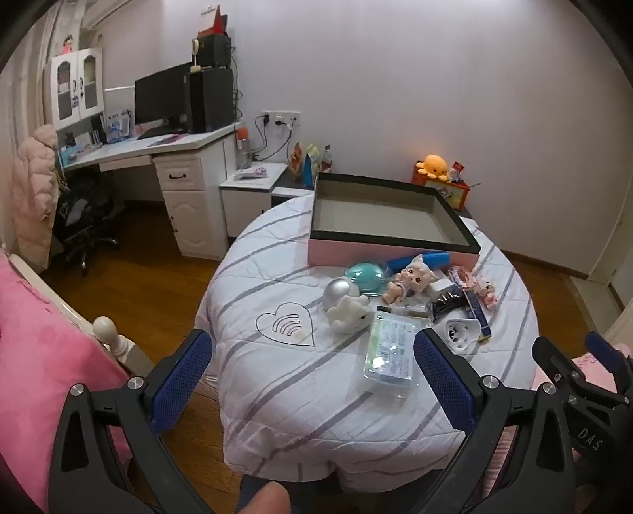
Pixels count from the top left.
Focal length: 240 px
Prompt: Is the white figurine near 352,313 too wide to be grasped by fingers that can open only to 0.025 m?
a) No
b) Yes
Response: b

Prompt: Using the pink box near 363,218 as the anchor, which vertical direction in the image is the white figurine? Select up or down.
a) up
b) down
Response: b

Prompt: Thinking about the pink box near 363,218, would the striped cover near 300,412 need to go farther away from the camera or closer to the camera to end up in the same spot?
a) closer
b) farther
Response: b

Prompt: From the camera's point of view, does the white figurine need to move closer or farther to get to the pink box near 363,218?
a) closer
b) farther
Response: b

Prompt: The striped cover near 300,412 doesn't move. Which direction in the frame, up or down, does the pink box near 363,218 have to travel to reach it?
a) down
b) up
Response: a

